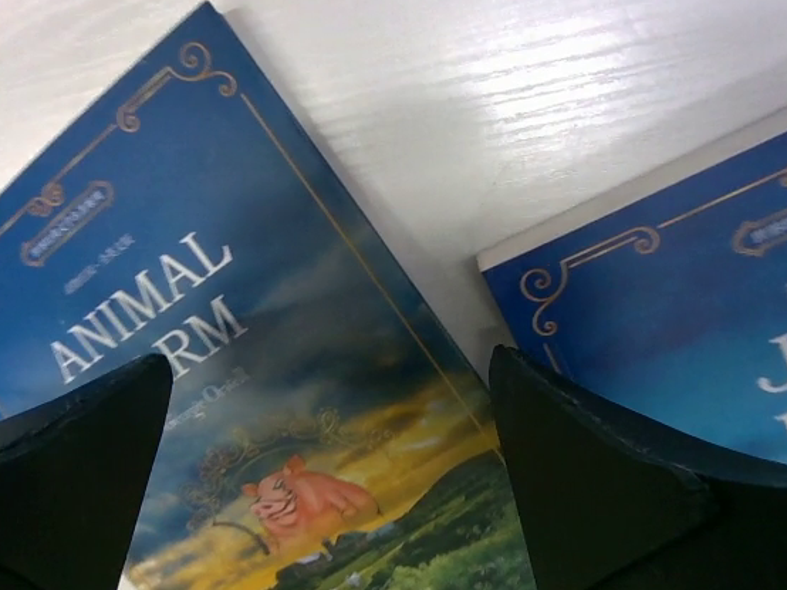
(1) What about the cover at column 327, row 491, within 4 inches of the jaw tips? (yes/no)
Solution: yes
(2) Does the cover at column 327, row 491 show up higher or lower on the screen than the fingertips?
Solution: lower
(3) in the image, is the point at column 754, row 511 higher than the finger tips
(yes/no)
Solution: no
